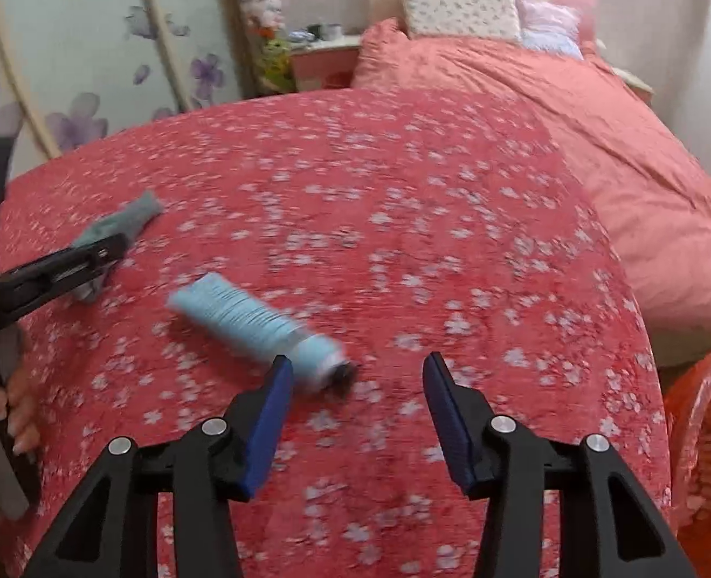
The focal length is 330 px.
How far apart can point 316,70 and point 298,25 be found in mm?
436

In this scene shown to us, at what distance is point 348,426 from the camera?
13.6cm

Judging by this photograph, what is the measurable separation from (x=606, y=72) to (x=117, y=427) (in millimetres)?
2212

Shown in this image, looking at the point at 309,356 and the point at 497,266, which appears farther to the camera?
the point at 497,266

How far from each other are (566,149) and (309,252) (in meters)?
0.820

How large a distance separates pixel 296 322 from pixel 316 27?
2.078 m

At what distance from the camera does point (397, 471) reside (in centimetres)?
12.2

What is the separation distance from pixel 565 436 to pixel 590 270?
0.106 meters

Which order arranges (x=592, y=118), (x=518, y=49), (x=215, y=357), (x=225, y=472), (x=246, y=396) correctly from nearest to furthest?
(x=225, y=472), (x=246, y=396), (x=215, y=357), (x=592, y=118), (x=518, y=49)

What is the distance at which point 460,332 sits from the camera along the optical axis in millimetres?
157

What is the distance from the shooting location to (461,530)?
0.340 ft

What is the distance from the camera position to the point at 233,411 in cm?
8.3

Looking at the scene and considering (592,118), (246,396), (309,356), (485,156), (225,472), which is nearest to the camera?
(225,472)

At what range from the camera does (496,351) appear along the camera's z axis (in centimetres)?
14.9

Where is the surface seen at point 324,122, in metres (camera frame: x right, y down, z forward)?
(-0.031, -0.163, 0.298)

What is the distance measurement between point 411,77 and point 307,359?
115.8 centimetres

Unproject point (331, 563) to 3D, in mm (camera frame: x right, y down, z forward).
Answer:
(-10, 111, 100)

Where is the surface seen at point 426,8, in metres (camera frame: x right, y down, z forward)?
(0.373, -1.476, 1.266)

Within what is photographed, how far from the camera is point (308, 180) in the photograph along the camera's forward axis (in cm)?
24.1

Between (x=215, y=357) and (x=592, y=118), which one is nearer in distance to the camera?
(x=215, y=357)

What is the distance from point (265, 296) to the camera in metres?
0.181

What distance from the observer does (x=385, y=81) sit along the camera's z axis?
3.239 feet
